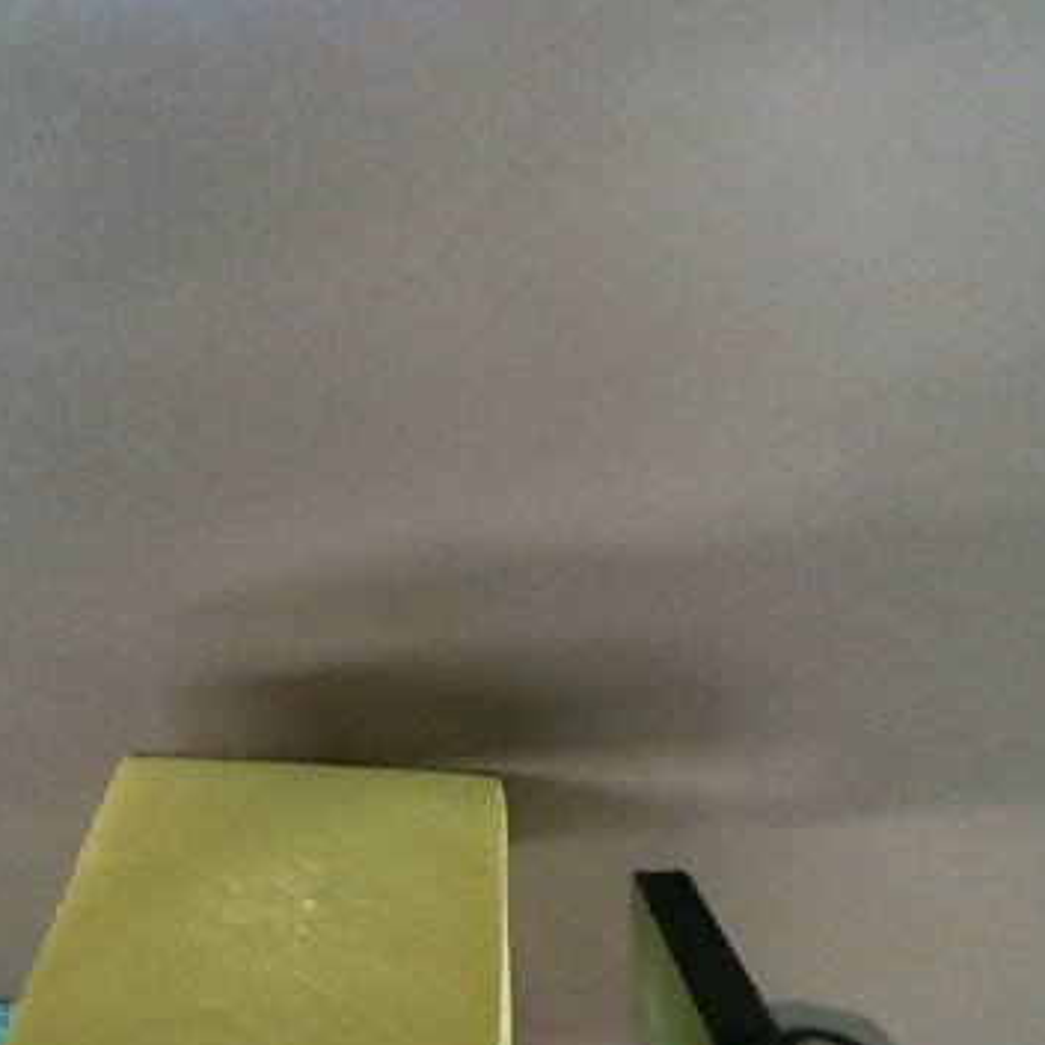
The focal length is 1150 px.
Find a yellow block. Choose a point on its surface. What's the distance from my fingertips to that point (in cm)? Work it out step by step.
Where the fingertips would meet: at (296, 895), depth ≈ 16.4 cm
Yellow block: at (268, 993), depth ≈ 14.4 cm
Forward = object depth - fingertip depth = 14.4 - 16.4 = -2.0 cm
Right of the fingertips ≈ -0.2 cm
Down from the fingertips ≈ 0.5 cm
Total distance = sqrt(forward^2 + right^2 + down^2) = sqrt((-2.0)^2 + (-0.2)^2 + 0.5^2) = 2.1 cm
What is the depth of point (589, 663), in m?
0.169
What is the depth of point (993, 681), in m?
0.162
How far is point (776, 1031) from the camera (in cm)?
11.0
